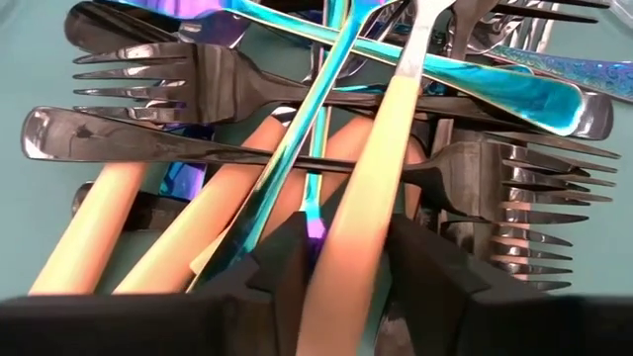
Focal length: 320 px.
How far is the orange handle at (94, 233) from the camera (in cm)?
10.7
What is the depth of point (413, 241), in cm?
8.3
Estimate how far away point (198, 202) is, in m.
0.111
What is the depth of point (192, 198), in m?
0.118
